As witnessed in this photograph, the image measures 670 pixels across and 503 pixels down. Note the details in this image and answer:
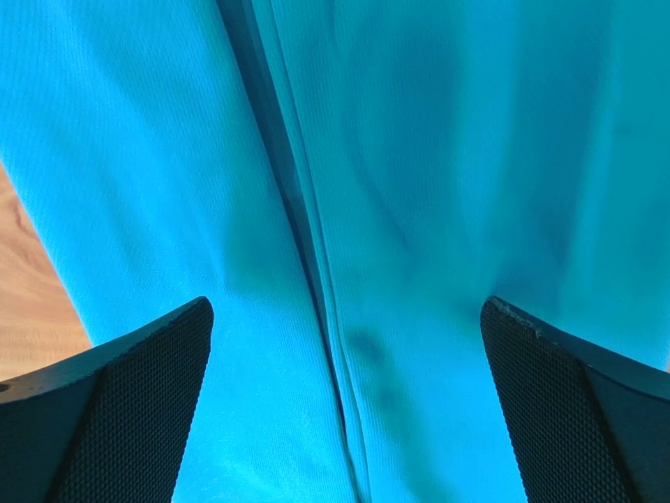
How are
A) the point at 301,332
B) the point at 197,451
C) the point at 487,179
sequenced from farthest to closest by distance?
the point at 197,451 > the point at 301,332 > the point at 487,179

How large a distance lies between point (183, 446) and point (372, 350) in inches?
2.82

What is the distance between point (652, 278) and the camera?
0.446ft

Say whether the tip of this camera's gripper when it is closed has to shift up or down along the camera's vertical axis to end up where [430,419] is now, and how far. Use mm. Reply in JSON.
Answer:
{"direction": "down", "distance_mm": 51}

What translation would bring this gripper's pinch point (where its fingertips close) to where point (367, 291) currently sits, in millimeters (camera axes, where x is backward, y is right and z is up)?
(-6, 7, 3)

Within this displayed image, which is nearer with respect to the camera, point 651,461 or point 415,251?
point 651,461

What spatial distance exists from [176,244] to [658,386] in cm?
14.4

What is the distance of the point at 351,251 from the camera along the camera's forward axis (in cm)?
15.0

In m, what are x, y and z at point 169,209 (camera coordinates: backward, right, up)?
(-0.155, -0.056, 0.014)

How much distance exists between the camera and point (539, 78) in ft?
0.386

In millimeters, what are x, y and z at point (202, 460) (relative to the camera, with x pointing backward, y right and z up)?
(-211, -61, -97)

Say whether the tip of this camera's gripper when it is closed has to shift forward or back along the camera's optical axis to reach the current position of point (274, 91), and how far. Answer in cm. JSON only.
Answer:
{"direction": "back", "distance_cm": 1.8}

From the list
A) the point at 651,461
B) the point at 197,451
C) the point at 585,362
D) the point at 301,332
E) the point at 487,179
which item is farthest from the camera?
the point at 197,451

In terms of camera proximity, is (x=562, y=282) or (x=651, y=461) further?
(x=562, y=282)

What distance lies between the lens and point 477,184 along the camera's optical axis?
5.23 inches

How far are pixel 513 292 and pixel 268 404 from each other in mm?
108

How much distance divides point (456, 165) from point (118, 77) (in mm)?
104

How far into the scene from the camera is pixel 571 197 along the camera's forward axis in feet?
0.423

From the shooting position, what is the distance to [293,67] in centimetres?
12.6

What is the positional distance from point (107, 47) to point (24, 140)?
0.048 metres

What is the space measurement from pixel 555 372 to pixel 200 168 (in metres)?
0.116

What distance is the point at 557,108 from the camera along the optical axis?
12.0 centimetres

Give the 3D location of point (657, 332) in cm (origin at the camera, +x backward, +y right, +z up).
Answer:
(-14.4, 10.7, -2.7)

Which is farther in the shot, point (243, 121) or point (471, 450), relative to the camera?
point (471, 450)

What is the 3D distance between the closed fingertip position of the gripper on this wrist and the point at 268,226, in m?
0.037

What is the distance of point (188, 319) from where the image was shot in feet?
0.423

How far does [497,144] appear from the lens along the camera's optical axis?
0.416ft
